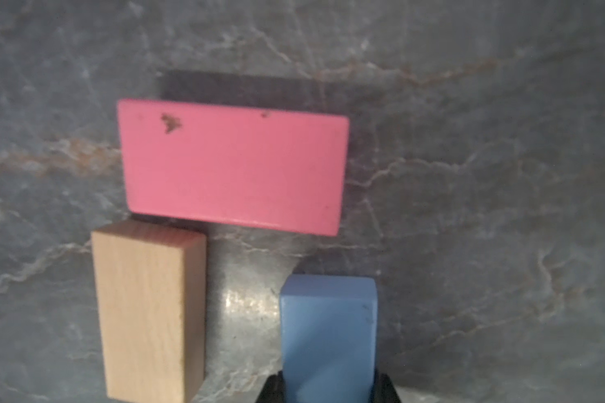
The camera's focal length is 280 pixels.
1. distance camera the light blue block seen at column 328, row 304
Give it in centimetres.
From the lens, the light blue block seen at column 328, row 304 is about 8.2 centimetres away.
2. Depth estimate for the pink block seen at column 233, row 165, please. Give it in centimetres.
The camera is separated from the pink block seen at column 233, row 165 by 7.2 centimetres.
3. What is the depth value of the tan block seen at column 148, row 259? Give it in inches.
The range from the camera to the tan block seen at column 148, row 259 is 3.2 inches.
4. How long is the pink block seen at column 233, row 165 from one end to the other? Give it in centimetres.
From one end to the other, the pink block seen at column 233, row 165 is roughly 6.0 centimetres.
